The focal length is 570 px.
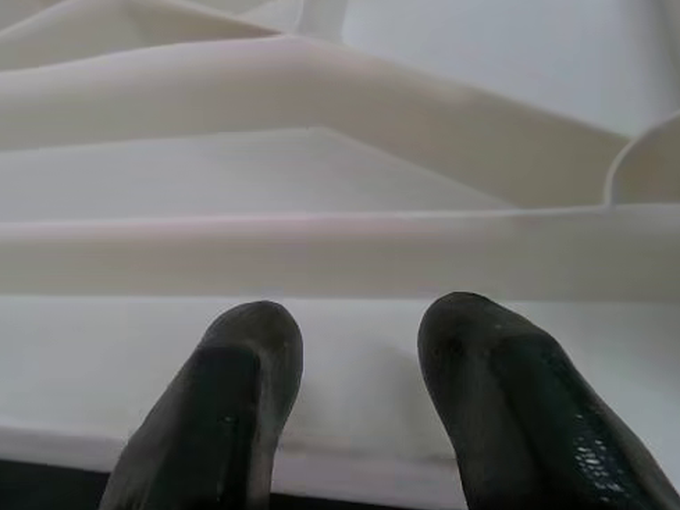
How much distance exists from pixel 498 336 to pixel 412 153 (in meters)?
0.080

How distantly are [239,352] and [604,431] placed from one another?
4.3 centimetres

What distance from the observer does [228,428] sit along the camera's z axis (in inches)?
2.43

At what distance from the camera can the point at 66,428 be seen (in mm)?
121

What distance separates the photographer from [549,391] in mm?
65

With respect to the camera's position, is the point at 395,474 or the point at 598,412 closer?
the point at 598,412

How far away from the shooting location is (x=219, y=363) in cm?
7.0

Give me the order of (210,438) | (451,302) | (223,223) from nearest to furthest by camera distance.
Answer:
1. (210,438)
2. (451,302)
3. (223,223)

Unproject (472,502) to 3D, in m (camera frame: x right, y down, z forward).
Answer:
(0.017, 0.033, 0.075)

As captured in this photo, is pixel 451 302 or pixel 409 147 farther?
pixel 409 147

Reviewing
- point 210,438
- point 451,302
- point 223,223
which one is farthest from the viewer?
point 223,223

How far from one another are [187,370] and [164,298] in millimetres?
79

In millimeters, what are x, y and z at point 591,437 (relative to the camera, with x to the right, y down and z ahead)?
(27, 19, 61)

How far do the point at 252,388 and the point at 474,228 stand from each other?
71 mm

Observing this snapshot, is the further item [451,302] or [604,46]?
[604,46]

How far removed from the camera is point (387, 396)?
106 millimetres

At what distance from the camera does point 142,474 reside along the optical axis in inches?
2.29

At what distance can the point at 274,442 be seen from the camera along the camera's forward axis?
0.244 feet

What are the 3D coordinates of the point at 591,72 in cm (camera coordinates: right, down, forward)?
(6.3, -4.6, 14.8)

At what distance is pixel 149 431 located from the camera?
6.3 cm

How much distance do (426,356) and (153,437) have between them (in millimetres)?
48

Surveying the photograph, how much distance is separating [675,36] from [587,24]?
2.2 cm

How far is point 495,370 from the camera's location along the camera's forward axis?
7.1 cm
